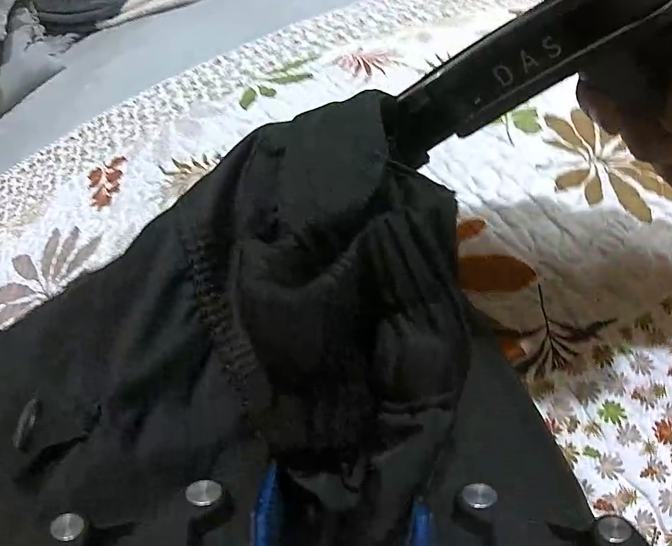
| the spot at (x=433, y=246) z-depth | 13.9 cm |
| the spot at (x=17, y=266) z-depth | 40.9 cm |
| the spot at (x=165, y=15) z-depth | 100.0 cm |
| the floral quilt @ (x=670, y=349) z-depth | 18.5 cm |
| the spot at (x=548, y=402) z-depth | 18.7 cm |
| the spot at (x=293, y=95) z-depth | 45.3 cm |
